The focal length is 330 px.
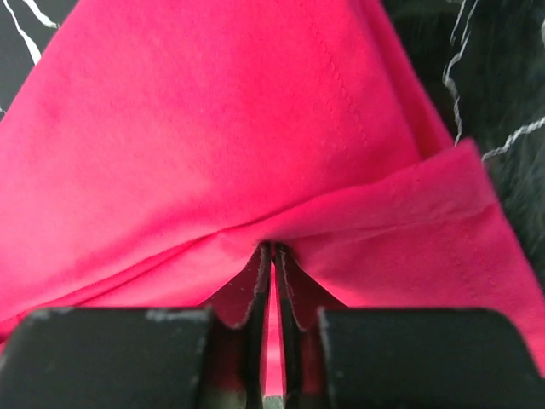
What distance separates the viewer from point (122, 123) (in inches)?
5.79

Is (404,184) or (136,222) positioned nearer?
(404,184)

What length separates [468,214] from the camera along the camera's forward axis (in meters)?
0.114

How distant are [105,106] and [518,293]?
18.1 centimetres

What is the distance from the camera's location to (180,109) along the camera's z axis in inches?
5.27

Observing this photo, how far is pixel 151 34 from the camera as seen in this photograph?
0.411 ft

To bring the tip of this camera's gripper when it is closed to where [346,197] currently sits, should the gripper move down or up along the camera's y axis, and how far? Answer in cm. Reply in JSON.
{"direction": "up", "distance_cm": 2.3}

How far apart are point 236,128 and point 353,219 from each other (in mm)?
56

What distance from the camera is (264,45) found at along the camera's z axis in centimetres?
11.3

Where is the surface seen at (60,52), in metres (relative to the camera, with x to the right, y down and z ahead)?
(-0.091, -0.066, 0.140)

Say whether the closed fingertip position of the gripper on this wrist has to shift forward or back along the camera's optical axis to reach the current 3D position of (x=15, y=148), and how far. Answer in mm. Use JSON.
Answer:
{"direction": "forward", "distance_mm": 24}

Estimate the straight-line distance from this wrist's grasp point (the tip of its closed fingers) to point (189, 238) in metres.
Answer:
0.039

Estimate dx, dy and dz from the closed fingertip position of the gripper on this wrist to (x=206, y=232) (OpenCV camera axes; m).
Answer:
(-0.029, -0.009, -0.001)

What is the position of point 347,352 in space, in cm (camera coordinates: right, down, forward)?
(0.8, 1.6, 3.6)

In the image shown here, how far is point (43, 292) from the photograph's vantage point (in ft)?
0.700

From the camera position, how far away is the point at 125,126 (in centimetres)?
14.7

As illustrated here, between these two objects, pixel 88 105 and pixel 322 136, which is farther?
pixel 88 105

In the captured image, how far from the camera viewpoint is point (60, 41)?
137 millimetres

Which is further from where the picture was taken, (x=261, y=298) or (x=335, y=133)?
(x=335, y=133)

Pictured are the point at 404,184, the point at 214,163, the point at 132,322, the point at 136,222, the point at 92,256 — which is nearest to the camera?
the point at 132,322

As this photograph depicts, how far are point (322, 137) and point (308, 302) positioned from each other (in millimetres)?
61

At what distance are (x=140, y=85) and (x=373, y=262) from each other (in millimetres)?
119

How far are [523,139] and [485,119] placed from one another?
0.51 inches

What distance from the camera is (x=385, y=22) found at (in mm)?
100

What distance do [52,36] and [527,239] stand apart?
0.691 feet

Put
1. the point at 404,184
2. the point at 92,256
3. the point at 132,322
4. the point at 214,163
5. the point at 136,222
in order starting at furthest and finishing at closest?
1. the point at 92,256
2. the point at 136,222
3. the point at 214,163
4. the point at 404,184
5. the point at 132,322

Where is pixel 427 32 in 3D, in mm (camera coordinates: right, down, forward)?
(46, -54, 101)
